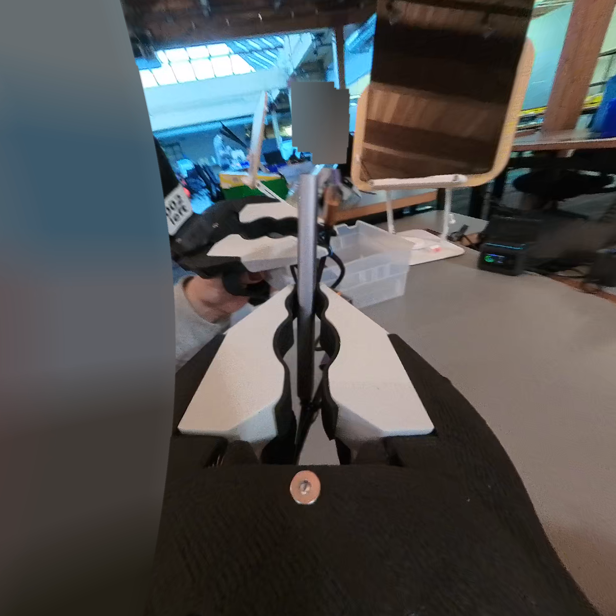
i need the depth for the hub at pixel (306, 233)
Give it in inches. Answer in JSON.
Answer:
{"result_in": 4.5}
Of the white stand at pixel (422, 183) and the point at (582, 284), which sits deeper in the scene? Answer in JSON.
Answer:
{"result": "white stand at pixel (422, 183)"}
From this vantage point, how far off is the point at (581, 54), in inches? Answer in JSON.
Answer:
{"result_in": 74.6}
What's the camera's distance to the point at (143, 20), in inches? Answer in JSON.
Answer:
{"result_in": 153.9}
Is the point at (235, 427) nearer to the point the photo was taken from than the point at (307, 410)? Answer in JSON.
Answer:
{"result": true}
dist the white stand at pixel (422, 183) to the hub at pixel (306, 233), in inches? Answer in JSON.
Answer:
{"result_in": 22.3}
